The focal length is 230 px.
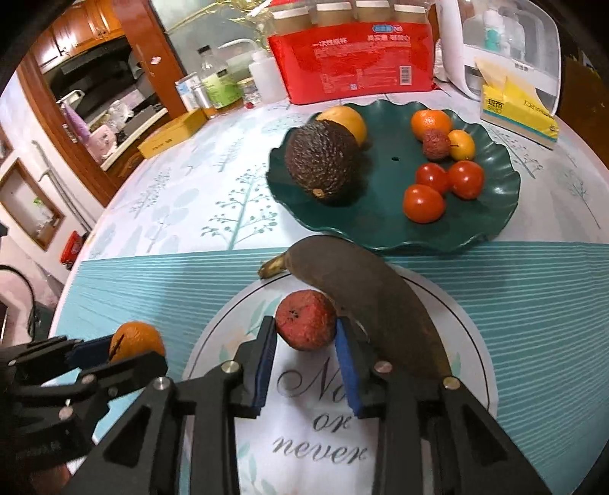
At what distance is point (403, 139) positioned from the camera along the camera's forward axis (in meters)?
0.212

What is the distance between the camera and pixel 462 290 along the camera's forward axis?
123 millimetres

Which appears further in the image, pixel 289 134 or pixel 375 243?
pixel 289 134

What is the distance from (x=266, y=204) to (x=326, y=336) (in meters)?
0.146

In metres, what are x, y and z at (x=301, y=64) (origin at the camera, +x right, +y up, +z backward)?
(-0.006, 0.318, -0.276)

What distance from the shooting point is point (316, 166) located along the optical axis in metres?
0.152

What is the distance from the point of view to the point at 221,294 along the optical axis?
170mm

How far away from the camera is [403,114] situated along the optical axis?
0.759ft

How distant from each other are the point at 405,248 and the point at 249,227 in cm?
13.2

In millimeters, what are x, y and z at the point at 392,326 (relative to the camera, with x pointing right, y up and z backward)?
(41, -30, -100)

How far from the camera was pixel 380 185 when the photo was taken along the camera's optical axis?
0.182 meters

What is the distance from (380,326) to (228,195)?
211mm

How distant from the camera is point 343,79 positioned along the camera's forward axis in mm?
300

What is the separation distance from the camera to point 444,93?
0.298 metres

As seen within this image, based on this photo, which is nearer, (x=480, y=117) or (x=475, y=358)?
(x=475, y=358)

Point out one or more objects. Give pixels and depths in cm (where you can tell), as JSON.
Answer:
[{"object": "red paper-cup pack", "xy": [353, 61]}, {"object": "avocado", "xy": [324, 163], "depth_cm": 15.0}, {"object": "tissue box", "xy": [522, 114]}, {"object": "dark green leaf-shaped plate", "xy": [495, 228], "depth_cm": 11.3}, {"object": "dark overripe banana", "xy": [373, 297], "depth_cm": 10.9}, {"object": "red lychee", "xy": [304, 318], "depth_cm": 11.0}]

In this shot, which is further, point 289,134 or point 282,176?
point 289,134

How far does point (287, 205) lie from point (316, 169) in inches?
1.31
